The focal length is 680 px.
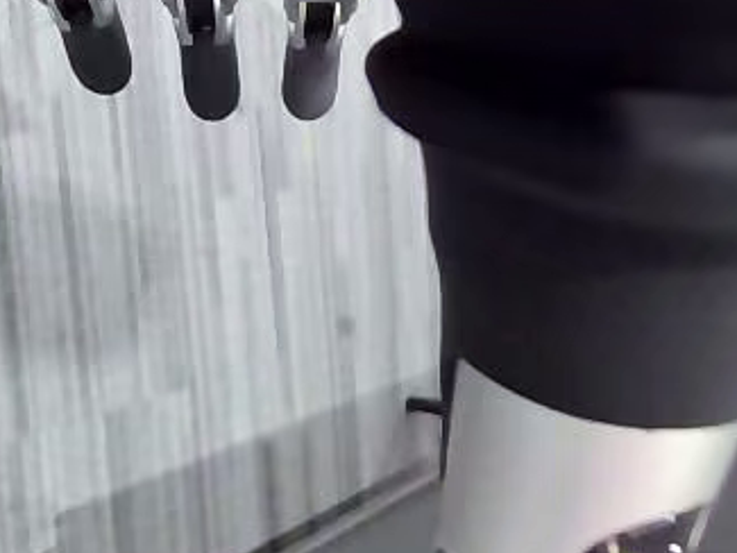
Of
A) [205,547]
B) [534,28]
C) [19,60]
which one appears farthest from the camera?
[205,547]

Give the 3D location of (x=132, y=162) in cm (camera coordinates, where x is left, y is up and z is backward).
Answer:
(26.3, 12.9, -74.5)

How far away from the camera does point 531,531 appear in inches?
2.79

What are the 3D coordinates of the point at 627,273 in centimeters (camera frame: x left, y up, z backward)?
(-2.1, 0.0, -5.7)

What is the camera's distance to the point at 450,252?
0.07 metres

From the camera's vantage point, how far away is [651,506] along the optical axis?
66mm

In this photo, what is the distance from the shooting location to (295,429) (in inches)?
37.78

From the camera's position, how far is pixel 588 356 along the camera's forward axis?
6.1 centimetres

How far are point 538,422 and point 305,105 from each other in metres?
0.14

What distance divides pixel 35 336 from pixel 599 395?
2.372ft

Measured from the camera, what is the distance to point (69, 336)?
2.349ft

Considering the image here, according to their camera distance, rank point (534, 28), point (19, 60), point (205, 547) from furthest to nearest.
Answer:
point (205, 547), point (19, 60), point (534, 28)

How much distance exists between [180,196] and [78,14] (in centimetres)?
67.3

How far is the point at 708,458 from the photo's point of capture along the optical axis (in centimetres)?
6.6

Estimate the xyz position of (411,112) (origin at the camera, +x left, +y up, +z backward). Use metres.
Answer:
(-0.004, 0.015, -0.061)

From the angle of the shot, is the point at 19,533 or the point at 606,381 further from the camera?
the point at 19,533

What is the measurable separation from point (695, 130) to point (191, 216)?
79.7cm

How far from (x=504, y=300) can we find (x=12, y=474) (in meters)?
0.75

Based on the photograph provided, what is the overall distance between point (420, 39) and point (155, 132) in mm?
762

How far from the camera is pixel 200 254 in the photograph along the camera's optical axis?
0.82 m

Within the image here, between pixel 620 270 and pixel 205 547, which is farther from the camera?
pixel 205 547

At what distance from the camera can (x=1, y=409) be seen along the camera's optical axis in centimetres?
67.3

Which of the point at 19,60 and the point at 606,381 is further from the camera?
the point at 19,60
